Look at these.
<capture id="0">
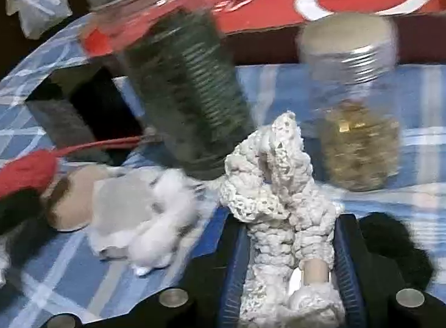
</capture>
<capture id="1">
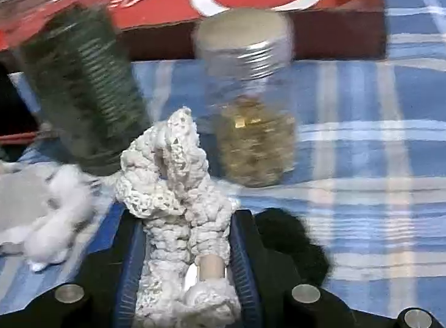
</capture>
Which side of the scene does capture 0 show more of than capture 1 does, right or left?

left

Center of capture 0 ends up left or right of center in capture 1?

left

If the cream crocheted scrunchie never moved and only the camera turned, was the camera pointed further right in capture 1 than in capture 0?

yes

